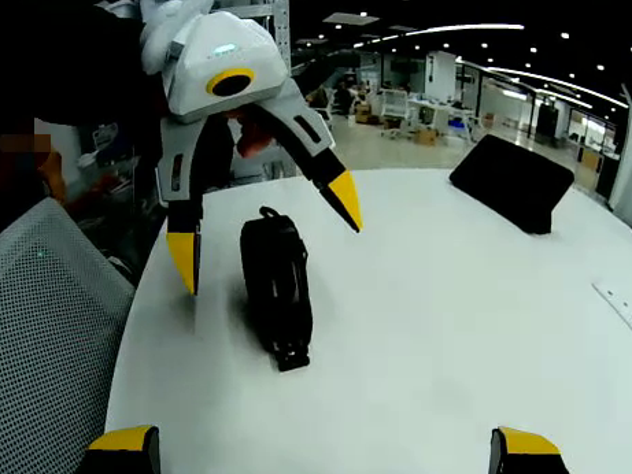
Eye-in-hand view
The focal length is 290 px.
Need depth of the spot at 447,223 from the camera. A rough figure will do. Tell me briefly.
Somewhere near 39 centimetres.
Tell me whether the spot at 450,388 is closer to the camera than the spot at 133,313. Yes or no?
Yes.
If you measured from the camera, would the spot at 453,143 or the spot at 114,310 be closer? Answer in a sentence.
The spot at 114,310 is closer to the camera.
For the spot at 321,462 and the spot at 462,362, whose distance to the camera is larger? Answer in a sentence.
The spot at 462,362 is further.
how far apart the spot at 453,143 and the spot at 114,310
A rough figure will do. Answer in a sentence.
That's roughly 456 centimetres.
